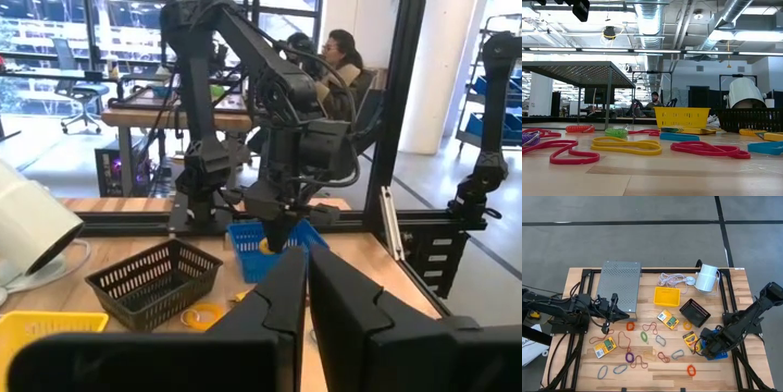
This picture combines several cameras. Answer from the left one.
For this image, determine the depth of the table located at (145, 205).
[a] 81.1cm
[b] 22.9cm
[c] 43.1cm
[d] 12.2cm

[a]

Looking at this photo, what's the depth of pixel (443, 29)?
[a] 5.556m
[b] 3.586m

[b]

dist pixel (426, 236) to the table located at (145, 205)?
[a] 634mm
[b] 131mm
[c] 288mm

[a]

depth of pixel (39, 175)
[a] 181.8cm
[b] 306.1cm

[b]

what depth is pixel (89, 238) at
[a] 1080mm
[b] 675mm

[b]

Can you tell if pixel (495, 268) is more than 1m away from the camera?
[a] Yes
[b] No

[a]

